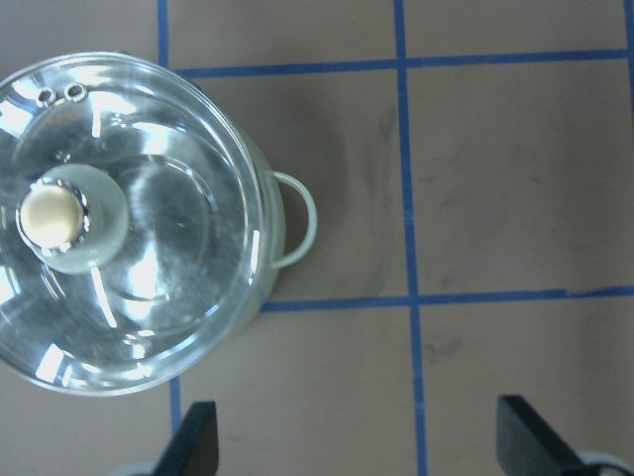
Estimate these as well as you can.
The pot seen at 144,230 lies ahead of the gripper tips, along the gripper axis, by 233 mm.
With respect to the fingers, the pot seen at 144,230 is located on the left.
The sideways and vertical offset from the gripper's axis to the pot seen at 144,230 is 161 mm to the left and 43 mm up.
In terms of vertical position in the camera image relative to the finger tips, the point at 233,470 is further down.
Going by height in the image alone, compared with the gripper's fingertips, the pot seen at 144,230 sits higher.
